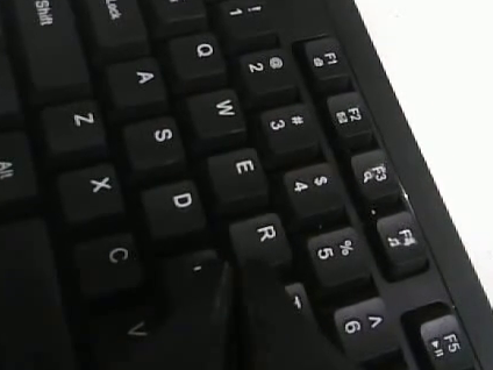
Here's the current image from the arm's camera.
- how far is the hand from the keyboard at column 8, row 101 at the finger tips
- 0.084 meters.
